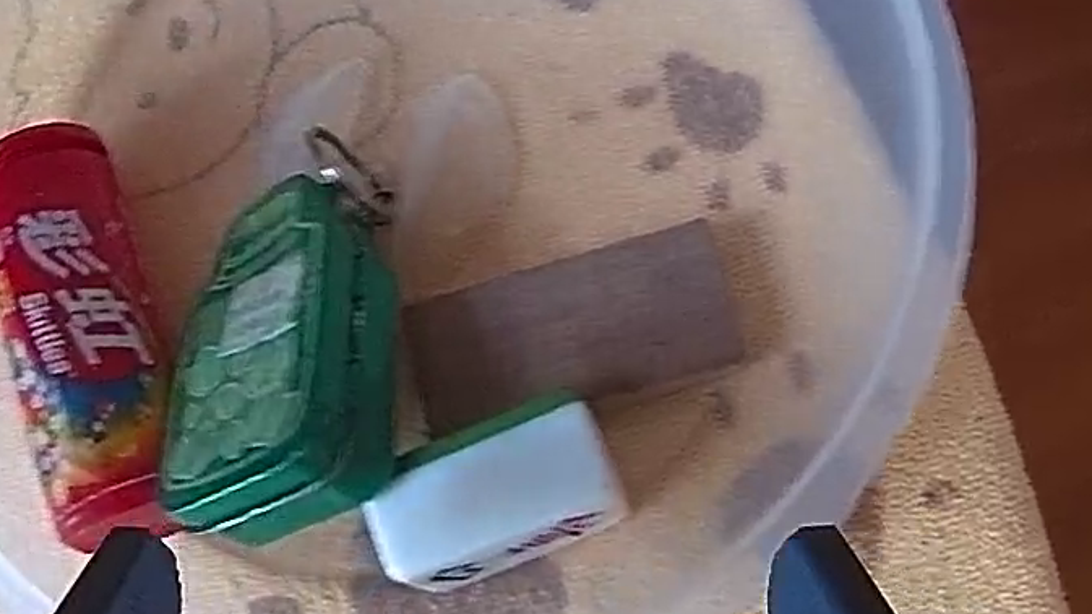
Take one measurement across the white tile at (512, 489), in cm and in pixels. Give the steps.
Real span ~ 4.0 cm
Edge pixels: (371, 547), (606, 452)
Span in the image = sqrt((606 - 371)**2 + (547 - 452)**2) = 253 px
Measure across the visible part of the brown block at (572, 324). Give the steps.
Real span ~ 2.7 cm
Edge pixels: (554, 261), (594, 401)
Span in the image = sqrt((594 - 554)**2 + (401 - 261)**2) = 146 px
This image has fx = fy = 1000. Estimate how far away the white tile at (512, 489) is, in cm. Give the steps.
Distance from the camera = focal length * real span / span in the image = 1000 * 4.0 / 253 = 15.8 cm
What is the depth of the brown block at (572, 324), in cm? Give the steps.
Distance from the camera = focal length * real span / span in the image = 1000 * 2.7 / 146 = 18.5 cm
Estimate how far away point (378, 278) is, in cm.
17.3
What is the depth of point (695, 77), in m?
0.21
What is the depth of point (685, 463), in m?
0.18
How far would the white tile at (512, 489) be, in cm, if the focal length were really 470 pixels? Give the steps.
Distance from the camera = focal length * real span / span in the image = 470 * 4.0 / 253 = 7.4 cm
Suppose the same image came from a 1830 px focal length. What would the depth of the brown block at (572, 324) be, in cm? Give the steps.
Distance from the camera = focal length * real span / span in the image = 1830 * 2.7 / 146 = 33.8 cm
